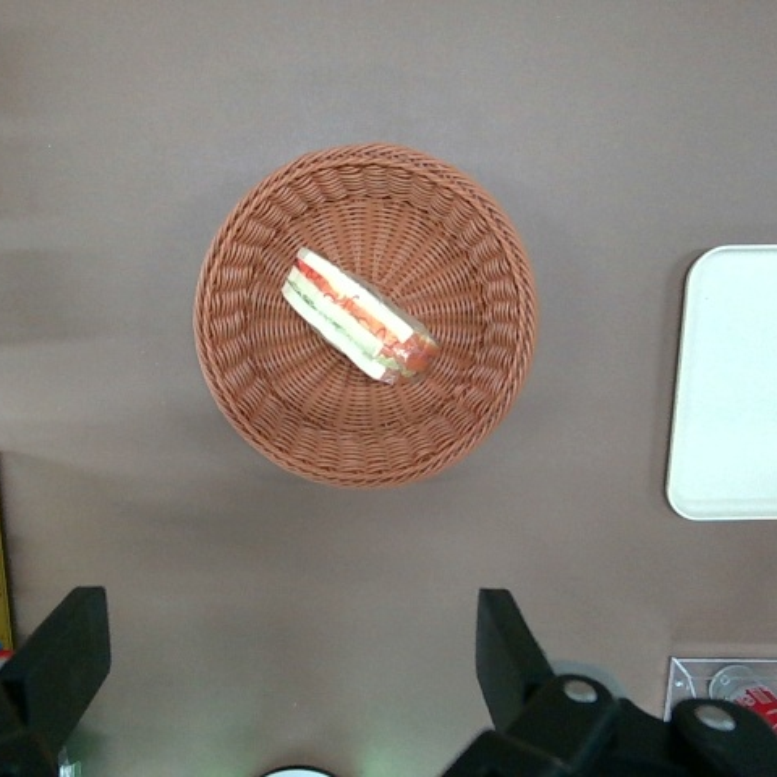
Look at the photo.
- I need the approach-axis distance from the fingertips to the sandwich at x=356, y=314. Measure in cm.
- Approximately 34.1 cm.
- I need the approach-axis distance from the fingertips to the basket at x=259, y=405. Measure in cm.
- Approximately 41.7 cm.
- Please tell me if, in the camera image, the end effector must shift up or down to be aimed at the sandwich at x=356, y=314.
- Up.
- What's the left-right separation from the fingertips to the basket at x=259, y=405? Measure in cm.
- Left 6.3 cm.
- What's the sideways correction so the jaws line up with the sandwich at x=356, y=314? Measure in cm.
- Right 2.4 cm.
